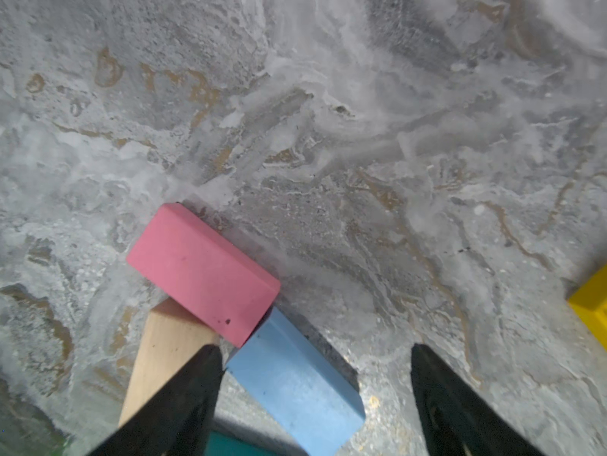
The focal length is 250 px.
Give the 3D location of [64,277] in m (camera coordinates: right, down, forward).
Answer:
(-0.115, 0.022, 0.131)

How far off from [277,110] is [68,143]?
3.95 inches

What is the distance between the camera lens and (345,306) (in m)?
0.126

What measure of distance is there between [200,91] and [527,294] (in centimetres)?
18.3

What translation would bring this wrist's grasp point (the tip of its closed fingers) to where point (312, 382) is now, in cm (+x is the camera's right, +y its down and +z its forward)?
(-0.1, 1.8, 1.8)

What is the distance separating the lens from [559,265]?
120 millimetres

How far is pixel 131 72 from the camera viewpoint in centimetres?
12.1

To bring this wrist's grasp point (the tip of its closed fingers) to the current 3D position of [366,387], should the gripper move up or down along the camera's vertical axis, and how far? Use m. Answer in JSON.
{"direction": "down", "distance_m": 0.028}

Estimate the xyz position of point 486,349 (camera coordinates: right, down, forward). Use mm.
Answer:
(91, 57, 125)

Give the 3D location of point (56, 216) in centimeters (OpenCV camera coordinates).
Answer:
(-11.8, -0.6, 12.9)

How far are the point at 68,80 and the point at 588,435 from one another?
0.994 feet

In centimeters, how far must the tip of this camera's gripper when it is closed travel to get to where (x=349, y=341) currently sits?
3.6

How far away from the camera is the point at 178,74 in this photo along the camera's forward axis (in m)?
0.120

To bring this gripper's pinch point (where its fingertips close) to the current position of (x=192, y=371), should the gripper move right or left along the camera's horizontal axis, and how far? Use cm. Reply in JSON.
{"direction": "left", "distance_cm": 4.0}

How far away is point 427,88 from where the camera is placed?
115mm

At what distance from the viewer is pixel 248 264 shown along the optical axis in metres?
0.115

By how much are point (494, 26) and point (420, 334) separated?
143 millimetres

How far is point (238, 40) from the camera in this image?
11.7cm

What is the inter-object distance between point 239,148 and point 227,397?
4.54 inches

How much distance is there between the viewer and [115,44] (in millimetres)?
120

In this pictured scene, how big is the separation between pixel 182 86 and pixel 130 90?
0.025 meters

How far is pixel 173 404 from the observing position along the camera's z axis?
0.072 metres
